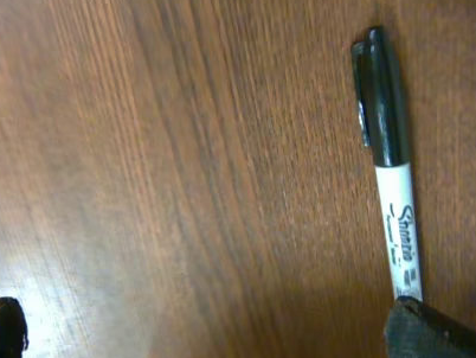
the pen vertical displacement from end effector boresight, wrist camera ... Up 5 cm.
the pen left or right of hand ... Right.
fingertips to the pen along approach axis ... 7 cm.
